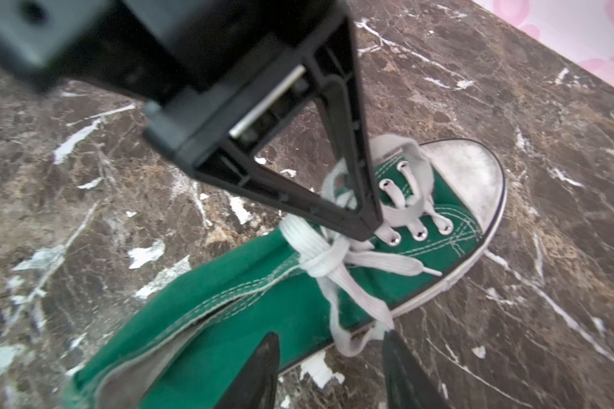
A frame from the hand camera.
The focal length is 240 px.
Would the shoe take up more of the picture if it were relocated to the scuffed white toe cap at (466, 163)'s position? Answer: No.
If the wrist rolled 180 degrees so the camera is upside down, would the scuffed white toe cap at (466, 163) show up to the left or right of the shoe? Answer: Left.
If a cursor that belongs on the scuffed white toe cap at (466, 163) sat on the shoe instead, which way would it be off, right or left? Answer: Left.
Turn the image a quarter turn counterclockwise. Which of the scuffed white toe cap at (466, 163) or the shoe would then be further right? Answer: The shoe.
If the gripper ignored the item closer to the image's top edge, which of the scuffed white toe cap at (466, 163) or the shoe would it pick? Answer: The shoe.
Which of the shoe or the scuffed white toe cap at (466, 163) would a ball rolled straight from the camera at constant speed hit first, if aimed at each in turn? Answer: The shoe.
